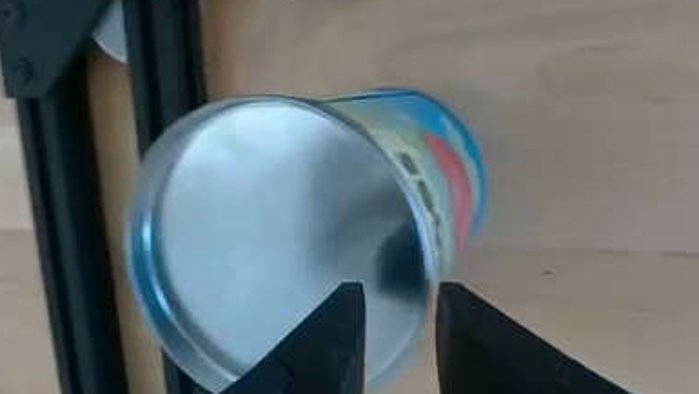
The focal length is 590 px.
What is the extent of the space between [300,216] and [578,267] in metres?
0.117

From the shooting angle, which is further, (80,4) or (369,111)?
(80,4)

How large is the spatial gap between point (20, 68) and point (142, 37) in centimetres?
5.3

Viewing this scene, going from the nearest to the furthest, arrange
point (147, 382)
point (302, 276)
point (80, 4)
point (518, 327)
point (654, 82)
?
point (518, 327)
point (302, 276)
point (654, 82)
point (80, 4)
point (147, 382)

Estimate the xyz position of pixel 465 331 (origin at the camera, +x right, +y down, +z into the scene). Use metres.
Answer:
(0.017, 0.019, 0.084)

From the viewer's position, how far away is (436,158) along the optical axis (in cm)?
14.4

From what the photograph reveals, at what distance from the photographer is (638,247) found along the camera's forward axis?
0.190m

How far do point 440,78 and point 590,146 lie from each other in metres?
0.053

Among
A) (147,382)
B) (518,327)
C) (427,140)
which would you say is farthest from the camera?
(147,382)

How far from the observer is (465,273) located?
0.688 feet

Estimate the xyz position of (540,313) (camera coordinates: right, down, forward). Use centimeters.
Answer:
(6.6, 4.0, 20.4)

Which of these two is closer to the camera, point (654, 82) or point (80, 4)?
point (654, 82)

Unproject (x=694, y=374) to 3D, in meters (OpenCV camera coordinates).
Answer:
(0.113, 0.059, 0.192)

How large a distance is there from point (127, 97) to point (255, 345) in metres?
0.147

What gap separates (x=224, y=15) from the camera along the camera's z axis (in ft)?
0.716

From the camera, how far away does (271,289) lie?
0.126m

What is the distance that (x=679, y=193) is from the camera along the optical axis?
18.4 cm

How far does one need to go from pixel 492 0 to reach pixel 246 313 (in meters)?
0.127

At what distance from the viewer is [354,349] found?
0.078m

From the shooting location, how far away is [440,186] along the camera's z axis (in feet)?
0.443

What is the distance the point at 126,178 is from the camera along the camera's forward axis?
24.3 centimetres

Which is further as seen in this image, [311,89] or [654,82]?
[311,89]

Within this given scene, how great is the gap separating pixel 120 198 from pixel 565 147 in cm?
17.6
